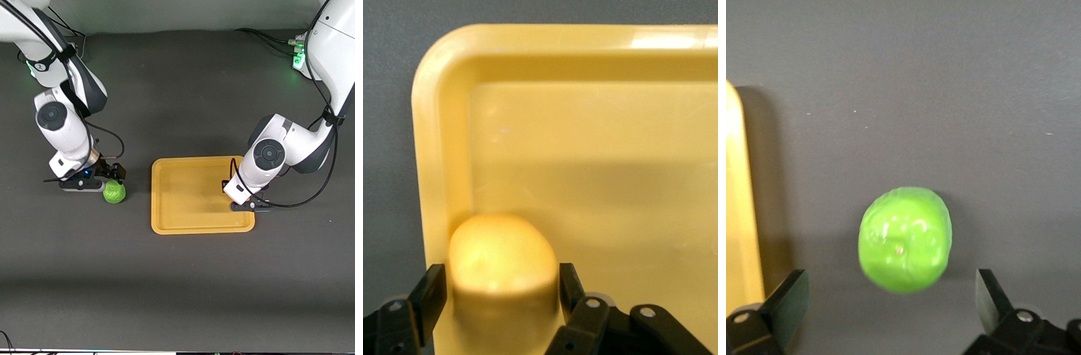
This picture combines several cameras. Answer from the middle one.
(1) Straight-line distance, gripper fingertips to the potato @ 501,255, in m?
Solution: 0.04 metres from the fingertips.
